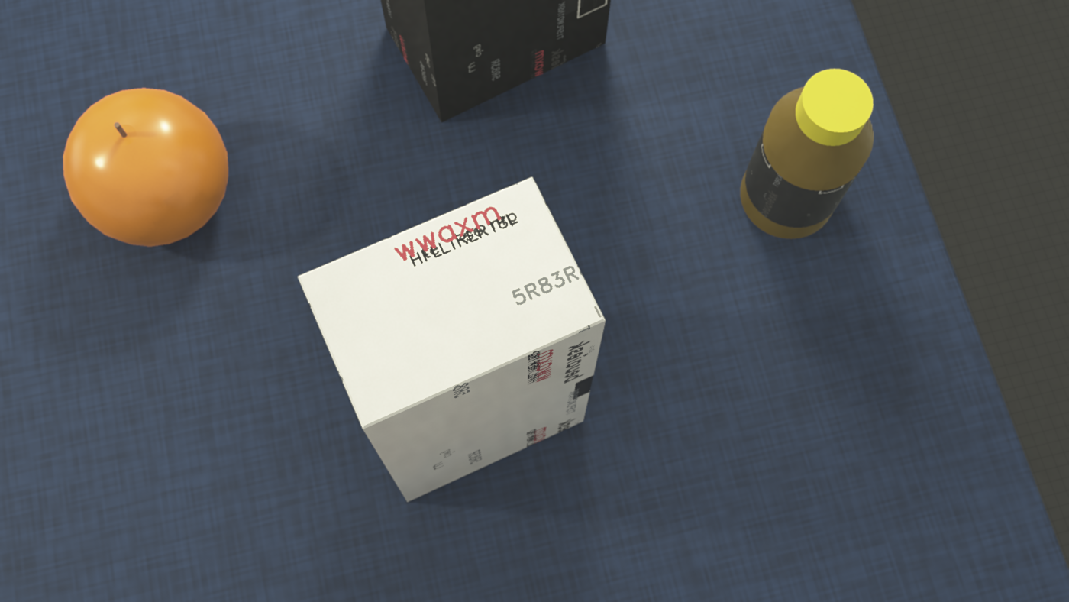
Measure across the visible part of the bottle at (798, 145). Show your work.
Physical size ≈ 4.6 cm
Edges: (766, 124), (853, 181)
Size in pixels = sqrt((853 - 766)^2 + (181 - 124)^2) = 104 px
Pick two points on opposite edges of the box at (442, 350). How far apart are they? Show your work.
Physical size ≈ 9.0 cm
Edges: (346, 391), (588, 288)
Size in pixels = sqrt((588 - 346)^2 + (391 - 288)^2) = 263 px
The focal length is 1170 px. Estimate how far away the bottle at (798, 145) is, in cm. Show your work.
Depth = focal length * physical size / size in pixels = 1170 * 4.6 / 104 = 51.8 cm
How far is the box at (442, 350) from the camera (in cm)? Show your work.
Depth = focal length * physical size / size in pixels = 1170 * 9.0 / 263 = 40.0 cm
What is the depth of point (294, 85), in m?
0.61
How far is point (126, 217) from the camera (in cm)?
52.9
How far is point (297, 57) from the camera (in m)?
0.61
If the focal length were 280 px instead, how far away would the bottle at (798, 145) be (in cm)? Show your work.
Depth = focal length * physical size / size in pixels = 280 * 4.6 / 104 = 12.4 cm
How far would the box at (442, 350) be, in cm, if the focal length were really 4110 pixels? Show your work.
Depth = focal length * physical size / size in pixels = 4110 * 9.0 / 263 = 140.6 cm
